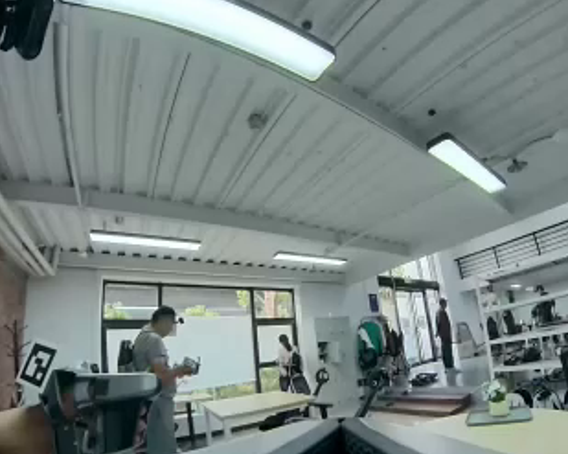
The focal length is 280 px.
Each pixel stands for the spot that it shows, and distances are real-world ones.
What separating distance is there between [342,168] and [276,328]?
12.365ft

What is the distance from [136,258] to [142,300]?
0.726m

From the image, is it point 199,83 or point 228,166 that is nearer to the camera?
point 199,83

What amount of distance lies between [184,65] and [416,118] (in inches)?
66.75

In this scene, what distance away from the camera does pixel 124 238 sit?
283.1cm

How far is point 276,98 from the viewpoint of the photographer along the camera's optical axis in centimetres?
193.3

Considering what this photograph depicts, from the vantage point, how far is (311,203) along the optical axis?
328.7 cm

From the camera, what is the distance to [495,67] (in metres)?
1.510

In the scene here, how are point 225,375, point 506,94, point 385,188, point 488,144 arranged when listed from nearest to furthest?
point 506,94 < point 488,144 < point 385,188 < point 225,375

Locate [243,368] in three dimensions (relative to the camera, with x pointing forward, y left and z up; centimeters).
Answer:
(471.9, 82.5, -257.1)

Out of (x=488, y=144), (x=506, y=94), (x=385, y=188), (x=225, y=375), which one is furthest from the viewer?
(x=225, y=375)

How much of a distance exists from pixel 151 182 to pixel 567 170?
4.694 meters

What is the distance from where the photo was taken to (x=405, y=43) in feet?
4.901

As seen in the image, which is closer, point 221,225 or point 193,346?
point 221,225

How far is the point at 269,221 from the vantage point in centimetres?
351.5

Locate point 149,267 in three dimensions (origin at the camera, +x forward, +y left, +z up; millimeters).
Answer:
(4425, 2209, -595)

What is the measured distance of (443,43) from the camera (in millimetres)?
1446

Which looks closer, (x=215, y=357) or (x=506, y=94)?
(x=506, y=94)

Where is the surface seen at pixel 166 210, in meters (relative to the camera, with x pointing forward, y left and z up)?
(2.923, 1.232, 0.196)

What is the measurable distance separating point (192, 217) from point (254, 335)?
2.996m

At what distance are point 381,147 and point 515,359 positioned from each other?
120.90 inches

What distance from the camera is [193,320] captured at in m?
4.727

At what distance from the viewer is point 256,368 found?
189.00 inches
